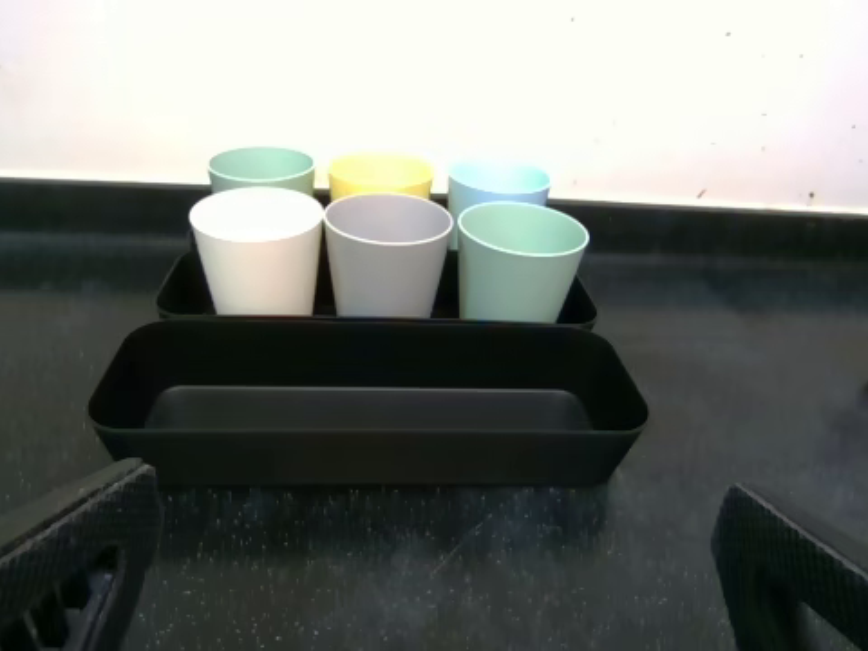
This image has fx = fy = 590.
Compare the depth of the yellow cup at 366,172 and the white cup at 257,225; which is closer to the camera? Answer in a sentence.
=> In this photo, of the yellow cup at 366,172 and the white cup at 257,225, the one closer to the camera is the white cup.
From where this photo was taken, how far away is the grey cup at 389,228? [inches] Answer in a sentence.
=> From the lens, the grey cup at 389,228 is about 15.0 inches away.
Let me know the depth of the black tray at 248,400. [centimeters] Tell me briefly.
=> The depth of the black tray at 248,400 is 33.3 centimeters.
